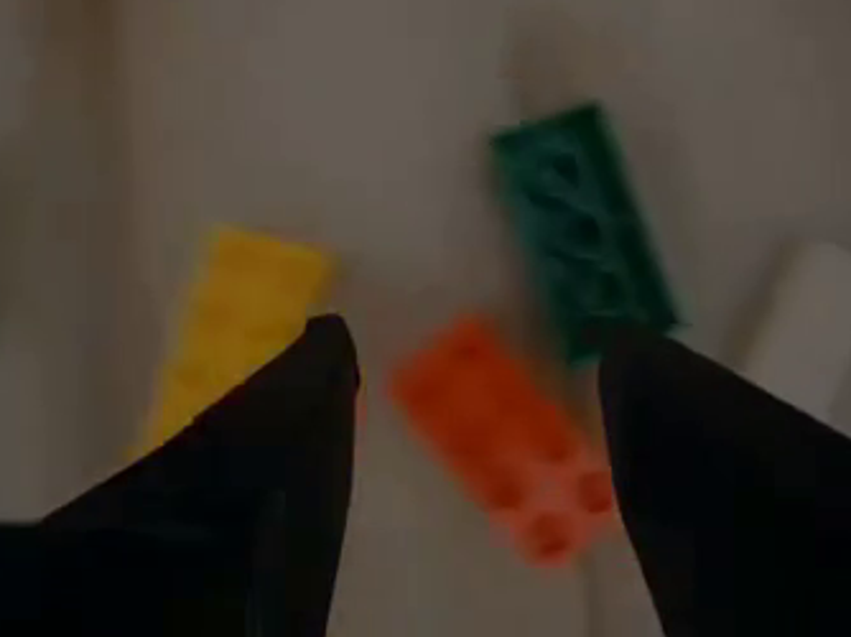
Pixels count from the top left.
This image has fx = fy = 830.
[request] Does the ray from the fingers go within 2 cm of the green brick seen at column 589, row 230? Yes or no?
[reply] No
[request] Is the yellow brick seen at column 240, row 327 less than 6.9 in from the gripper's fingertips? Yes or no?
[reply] Yes
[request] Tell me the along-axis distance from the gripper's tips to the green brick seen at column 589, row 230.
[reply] About 0.102 m
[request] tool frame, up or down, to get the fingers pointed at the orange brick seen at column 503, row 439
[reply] Down
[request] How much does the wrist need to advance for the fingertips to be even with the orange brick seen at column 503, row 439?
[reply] About 0.081 m
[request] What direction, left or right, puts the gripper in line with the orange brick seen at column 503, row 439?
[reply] Right
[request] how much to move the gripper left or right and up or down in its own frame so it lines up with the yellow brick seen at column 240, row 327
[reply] Left: 0.055 m and down: 0.044 m
